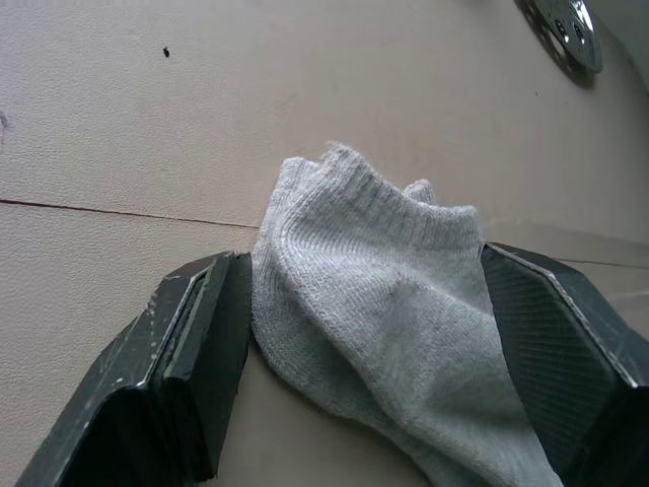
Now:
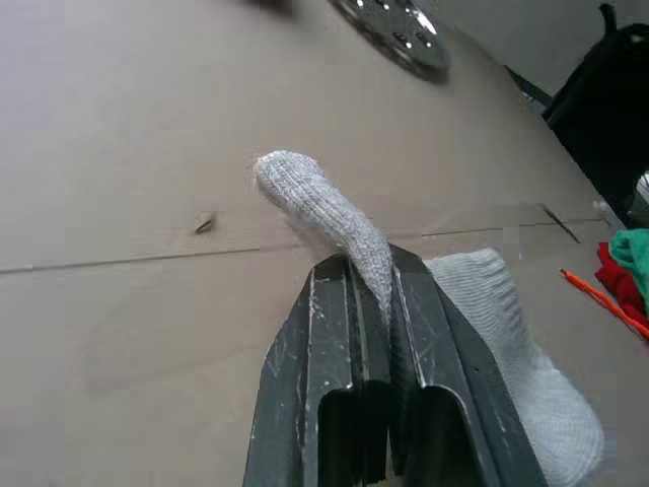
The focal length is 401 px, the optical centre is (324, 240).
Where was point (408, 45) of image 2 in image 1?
[566, 38]
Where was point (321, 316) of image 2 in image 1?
on the gripper
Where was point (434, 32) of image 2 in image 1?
[591, 29]
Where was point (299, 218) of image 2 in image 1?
moved
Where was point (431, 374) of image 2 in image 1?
on the gripper
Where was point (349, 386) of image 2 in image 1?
on the gripper
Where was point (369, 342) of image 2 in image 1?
on the gripper
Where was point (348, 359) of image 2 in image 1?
on the gripper
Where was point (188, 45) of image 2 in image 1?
out of view
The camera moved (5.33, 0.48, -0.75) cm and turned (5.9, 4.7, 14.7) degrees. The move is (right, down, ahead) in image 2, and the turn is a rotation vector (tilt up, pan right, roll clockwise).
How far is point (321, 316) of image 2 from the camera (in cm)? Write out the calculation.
In image 1: it moves with the camera, so can't triangulate
Estimated depth ≈ 6.7 cm
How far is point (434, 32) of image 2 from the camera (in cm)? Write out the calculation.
In image 1: (591, 29)
Lens distortion: small
With the camera's turn undone = (591, 29) rotated by (-5.9, -4.7, -14.7) degrees = (484, 36)
Parallax in x = 484 - 434 = 50 px
Pixels from centre = 484 - 324 = 160 px
Depth = (focal length × move right - pixels from centre × move ahead) / parallax = (401 × 5.33 - 160 × (-0.75)) / 50 = (2137.33 - (-120)) / 50 = 2257.33 / 50 = 45.1 cm
